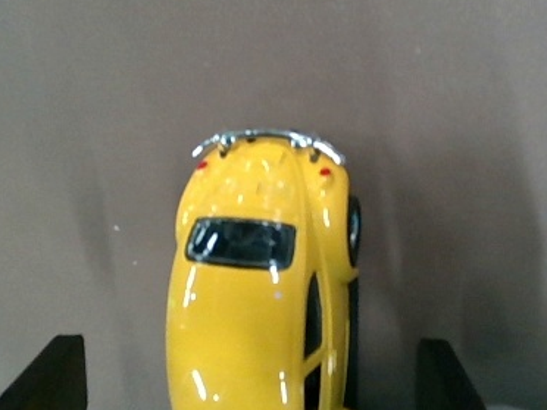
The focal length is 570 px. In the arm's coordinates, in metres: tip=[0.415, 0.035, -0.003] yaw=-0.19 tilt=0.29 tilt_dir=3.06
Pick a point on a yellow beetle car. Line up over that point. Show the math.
Yellow beetle car: pixel (263, 278)
Spot straight below the gripper: (257, 351)
Gap right in the picture ≈ 0.012 m
Gap up in the picture ≈ 0.033 m
Picture right, in the arm's axes = (cos(yaw), sin(yaw)) = (cos(-0.19), sin(-0.19)) = (0.982, -0.189)
Picture up, in the arm's axes = (-sin(yaw), cos(yaw)) = (0.189, 0.982)
Move = gap right × picture right + gap up × picture up = 0.012 × (0.982, -0.189) + 0.033 × (0.189, 0.982) = (0.018, 0.030) m
Target = tip + move = (0.415, 0.035) + (0.018, 0.030) = (0.433, 0.065) m
Length of the move = √(0.018² + 0.030²) = 0.035 m
Lined up already (within 0.02 m)? 0.035 ≥ 0.02, so no
